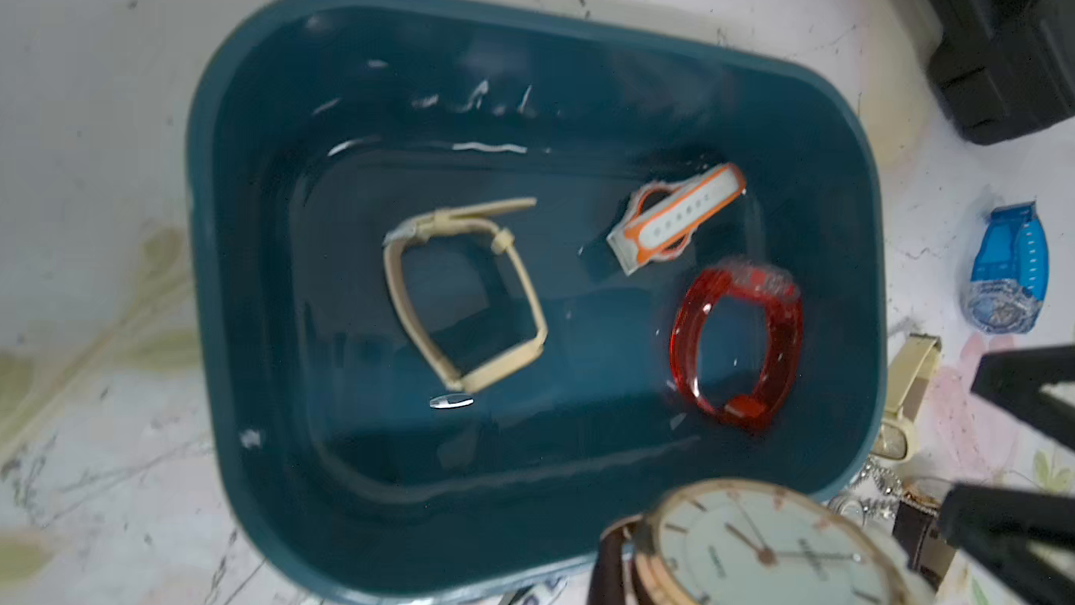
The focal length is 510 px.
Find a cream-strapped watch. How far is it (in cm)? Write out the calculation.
Pixel: (445, 223)
Edge pixels: (456, 208), (481, 389)
Apparent size = sqrt((481 - 456)^2 + (389 - 208)^2) = 183 px
Real size: about 6.4 cm
Depth = focal length * real size / apparent size = 510 * 6.4 / 183 = 17.8 cm
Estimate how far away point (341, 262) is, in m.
0.19
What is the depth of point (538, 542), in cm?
17.3
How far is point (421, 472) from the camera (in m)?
0.21
